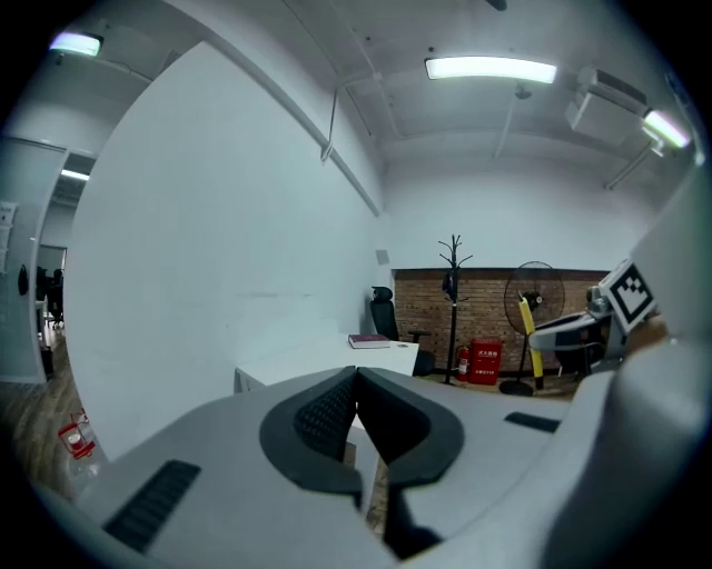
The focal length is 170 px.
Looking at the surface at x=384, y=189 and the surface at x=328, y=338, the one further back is the surface at x=384, y=189.
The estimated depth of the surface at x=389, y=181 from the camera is 242 cm.
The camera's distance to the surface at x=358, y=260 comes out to 170 cm.
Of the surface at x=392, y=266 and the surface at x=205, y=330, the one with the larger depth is the surface at x=392, y=266.
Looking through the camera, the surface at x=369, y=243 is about 202 cm away.
